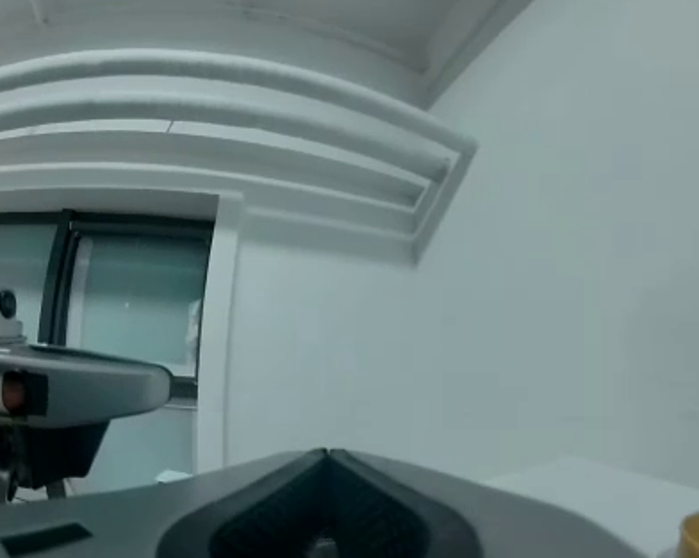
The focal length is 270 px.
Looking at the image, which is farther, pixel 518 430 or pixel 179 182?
pixel 179 182

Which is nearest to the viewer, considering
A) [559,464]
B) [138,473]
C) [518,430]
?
[559,464]

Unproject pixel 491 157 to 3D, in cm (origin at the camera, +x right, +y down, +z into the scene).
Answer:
(59.6, -52.1, 104.7)

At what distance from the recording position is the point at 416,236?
151.5cm

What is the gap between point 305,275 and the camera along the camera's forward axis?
1.25 meters

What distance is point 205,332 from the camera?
1.01 metres

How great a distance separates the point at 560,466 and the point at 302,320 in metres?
1.05

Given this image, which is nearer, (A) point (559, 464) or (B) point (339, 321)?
(A) point (559, 464)

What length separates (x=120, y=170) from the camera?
3.341 feet

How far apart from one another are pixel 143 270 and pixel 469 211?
1660mm

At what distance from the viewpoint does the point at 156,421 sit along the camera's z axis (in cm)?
106.8

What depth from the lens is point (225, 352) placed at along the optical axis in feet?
3.35

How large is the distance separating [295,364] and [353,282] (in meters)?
0.49

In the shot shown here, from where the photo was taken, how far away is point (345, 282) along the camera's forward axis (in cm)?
130.9

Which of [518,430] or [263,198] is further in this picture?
[263,198]

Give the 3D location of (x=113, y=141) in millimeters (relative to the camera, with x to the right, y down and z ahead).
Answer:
(-1112, -705, 978)

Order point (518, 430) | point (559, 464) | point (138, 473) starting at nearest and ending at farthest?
point (559, 464)
point (518, 430)
point (138, 473)

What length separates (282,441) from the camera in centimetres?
102.7

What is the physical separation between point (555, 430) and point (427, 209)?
1177 millimetres

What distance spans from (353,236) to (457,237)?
505 mm

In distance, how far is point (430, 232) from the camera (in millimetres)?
1397

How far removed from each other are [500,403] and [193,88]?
5.911ft

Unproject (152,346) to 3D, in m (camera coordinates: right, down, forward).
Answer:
(-1.033, 0.332, 1.172)
